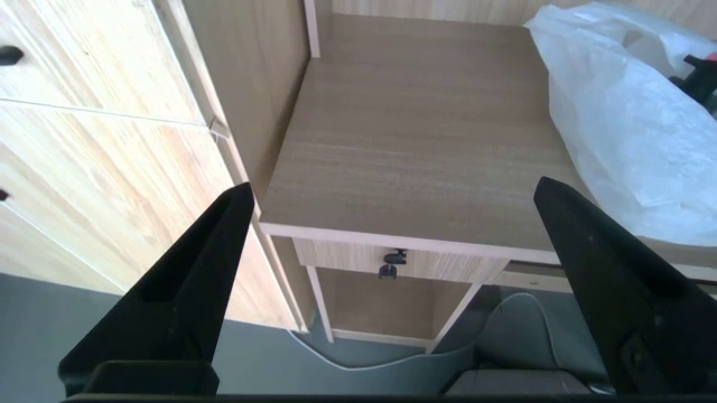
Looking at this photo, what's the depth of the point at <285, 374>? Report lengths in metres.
Approximately 1.007 m
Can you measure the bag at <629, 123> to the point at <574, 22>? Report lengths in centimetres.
Approximately 12.7 cm
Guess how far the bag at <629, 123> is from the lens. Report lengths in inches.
Approximately 14.4 in
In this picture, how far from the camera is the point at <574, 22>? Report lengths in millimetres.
Approximately 400 mm
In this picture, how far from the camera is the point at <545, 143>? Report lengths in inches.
Approximately 20.6 in
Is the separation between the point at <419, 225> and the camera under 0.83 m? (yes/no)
Yes
